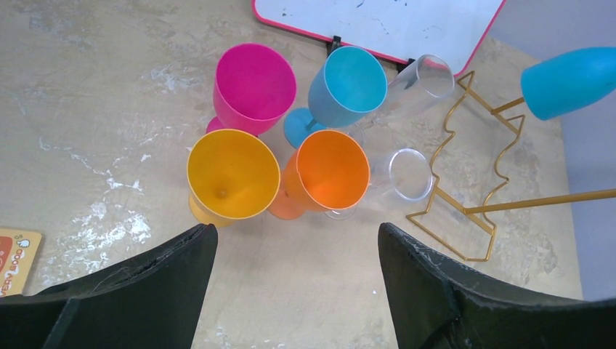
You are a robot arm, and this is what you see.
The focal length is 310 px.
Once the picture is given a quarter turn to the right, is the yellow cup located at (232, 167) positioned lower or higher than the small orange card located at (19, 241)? lower
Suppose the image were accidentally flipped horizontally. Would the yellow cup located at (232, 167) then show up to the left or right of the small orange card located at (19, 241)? left
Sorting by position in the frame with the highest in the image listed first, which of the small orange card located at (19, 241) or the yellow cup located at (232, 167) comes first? the yellow cup
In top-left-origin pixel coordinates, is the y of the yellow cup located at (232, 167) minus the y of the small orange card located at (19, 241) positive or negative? negative
